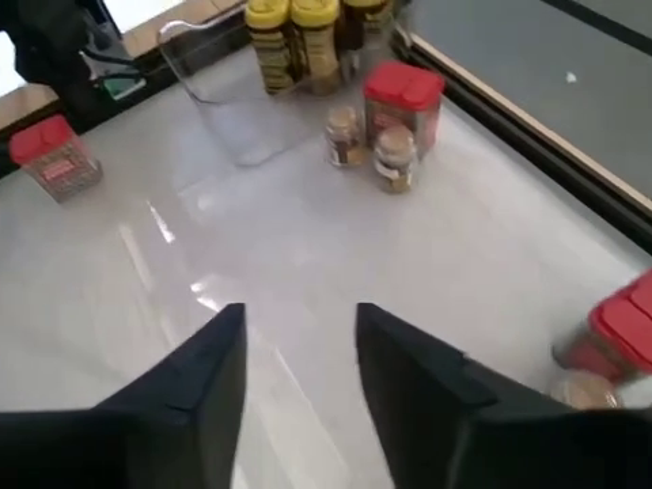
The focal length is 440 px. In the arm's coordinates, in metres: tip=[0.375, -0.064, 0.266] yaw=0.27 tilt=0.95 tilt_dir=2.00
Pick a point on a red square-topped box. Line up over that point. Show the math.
Red square-topped box: pixel (632, 341)
Going straight down, the gripper lands at: (361, 459)
Error right in the image ≈ 0.168 m
Error up in the image ≈ 0.048 m
Image right, in the arm's axes = (cos(yaw), sin(yaw)) = (cos(0.27), sin(0.27)) = (0.964, 0.267)
Image up, in the arm's axes = (-sin(yaw), cos(yaw)) = (-0.267, 0.964)
Move = error right × image right + error up × image up = 0.168 × (0.964, 0.267) + 0.048 × (-0.267, 0.964) = (0.149, 0.091) m
Goal = tip + move = (0.375, -0.064) + (0.149, 0.091) = (0.524, 0.027) m
Length of the move = √(0.149² + 0.091²) = 0.175 m
Lined up before the move (within 0.02 m)? 0.175 ≥ 0.02, so no
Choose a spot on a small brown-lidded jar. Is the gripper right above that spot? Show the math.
Small brown-lidded jar: pixel (397, 147)
Going straight down, the gripper lands at: (361, 459)
Error right in the image ≈ 0.063 m
Error up in the image ≈ 0.248 m
Image right, in the arm's axes = (cos(yaw), sin(yaw)) = (cos(0.27), sin(0.27)) = (0.964, 0.267)
Image up, in the arm's axes = (-sin(yaw), cos(yaw)) = (-0.267, 0.964)
Move = error right × image right + error up × image up = 0.063 × (0.964, 0.267) + 0.248 × (-0.267, 0.964) = (-0.005, 0.256) m
Goal = tip + move = (0.375, -0.064) + (-0.005, 0.256) = (0.370, 0.192) m
Length of the move = √((-0.005)² + 0.256²) = 0.256 m
Lined up (within 0.02 m)? 0.256 ≥ 0.02, so no
